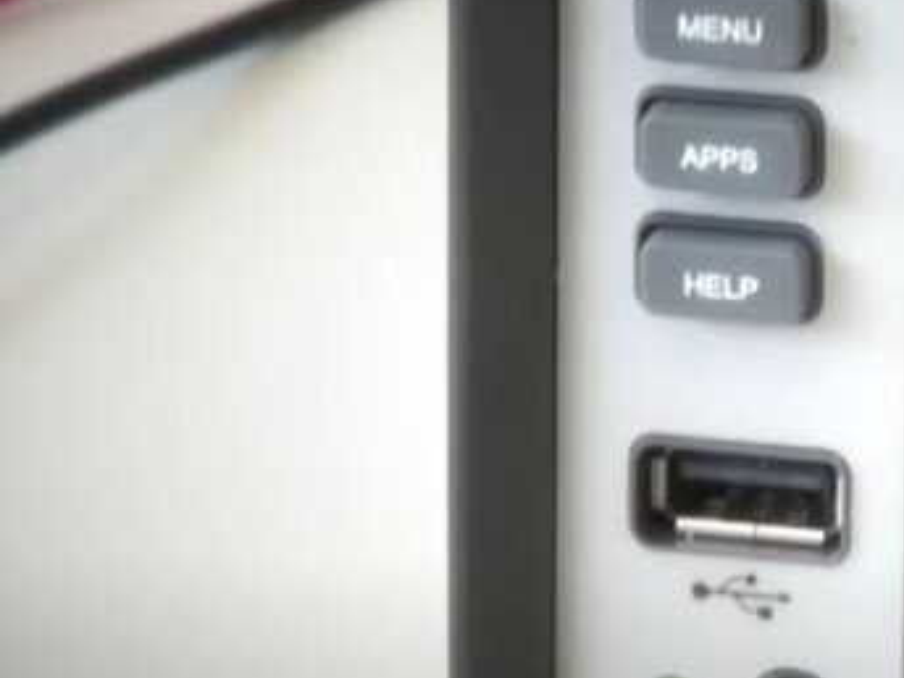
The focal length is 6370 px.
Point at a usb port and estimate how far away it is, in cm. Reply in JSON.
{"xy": [742, 497], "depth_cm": 46.0}
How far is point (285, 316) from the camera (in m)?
0.521
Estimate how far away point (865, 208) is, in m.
0.453
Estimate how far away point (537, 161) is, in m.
0.453
